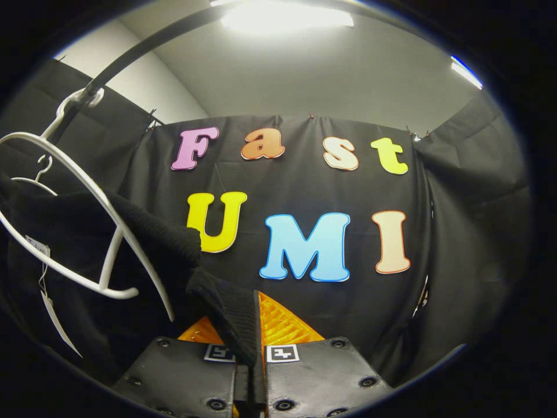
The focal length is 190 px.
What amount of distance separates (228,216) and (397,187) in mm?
768

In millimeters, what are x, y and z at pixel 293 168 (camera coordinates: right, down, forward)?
(72, -208, 812)

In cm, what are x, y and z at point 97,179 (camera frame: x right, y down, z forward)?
(-100.3, -20.8, 64.9)

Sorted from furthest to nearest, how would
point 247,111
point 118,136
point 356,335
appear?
point 247,111, point 118,136, point 356,335

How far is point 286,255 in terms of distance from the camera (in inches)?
25.95

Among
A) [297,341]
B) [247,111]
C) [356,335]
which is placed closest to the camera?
[297,341]

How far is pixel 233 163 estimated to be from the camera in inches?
33.77

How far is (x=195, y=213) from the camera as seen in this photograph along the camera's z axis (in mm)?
766

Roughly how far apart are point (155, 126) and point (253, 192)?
1023mm

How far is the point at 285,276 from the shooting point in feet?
2.064

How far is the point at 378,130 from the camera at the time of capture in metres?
0.893

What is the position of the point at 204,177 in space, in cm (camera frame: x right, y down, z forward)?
(-35.8, -17.9, 84.1)

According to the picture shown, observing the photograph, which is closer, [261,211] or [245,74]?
[261,211]

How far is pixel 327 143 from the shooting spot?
861 millimetres

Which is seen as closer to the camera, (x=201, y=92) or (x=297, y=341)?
(x=297, y=341)

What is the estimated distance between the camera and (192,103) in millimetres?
2045

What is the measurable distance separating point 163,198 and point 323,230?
778 millimetres

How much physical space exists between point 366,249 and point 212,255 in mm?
605

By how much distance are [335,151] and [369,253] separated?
0.552 meters

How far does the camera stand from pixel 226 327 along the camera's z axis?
7.4cm

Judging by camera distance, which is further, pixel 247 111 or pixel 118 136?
pixel 247 111

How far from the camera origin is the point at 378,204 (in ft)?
2.272

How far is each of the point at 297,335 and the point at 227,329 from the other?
38mm
